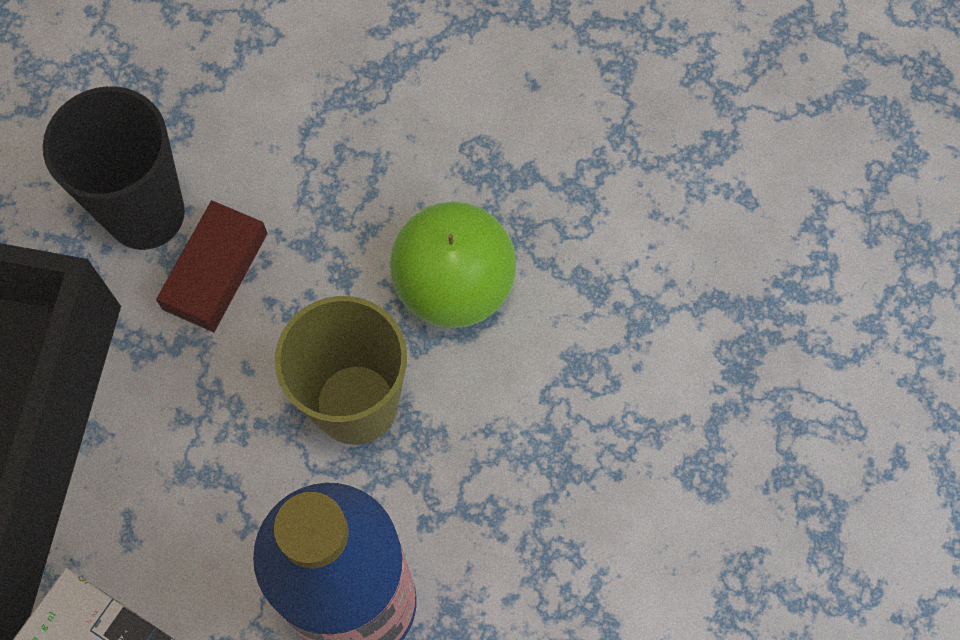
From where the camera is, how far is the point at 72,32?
935 millimetres

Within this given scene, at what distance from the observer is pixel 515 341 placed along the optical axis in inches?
33.98

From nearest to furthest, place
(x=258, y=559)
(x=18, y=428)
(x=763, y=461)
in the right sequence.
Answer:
(x=258, y=559) → (x=18, y=428) → (x=763, y=461)

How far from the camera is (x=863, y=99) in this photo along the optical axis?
912 millimetres

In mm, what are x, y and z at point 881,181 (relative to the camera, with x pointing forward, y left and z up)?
(893, -241, 83)

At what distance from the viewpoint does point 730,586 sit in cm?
81.5

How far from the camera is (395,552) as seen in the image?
0.68 metres

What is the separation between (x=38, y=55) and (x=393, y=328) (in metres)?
0.33

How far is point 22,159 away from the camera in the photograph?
0.91 meters

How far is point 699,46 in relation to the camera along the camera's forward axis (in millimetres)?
925

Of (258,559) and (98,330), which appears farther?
(98,330)

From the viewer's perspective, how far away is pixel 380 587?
66.9 cm

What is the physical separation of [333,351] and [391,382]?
0.04 m

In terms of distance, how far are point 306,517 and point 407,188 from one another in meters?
0.32

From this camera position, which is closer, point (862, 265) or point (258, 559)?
point (258, 559)

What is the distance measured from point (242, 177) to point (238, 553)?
229 millimetres

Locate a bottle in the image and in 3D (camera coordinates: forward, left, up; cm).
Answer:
(335, 566), at (64.1, 6.2, -10.6)

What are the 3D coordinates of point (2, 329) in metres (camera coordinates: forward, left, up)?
(0.867, 0.278, -0.006)
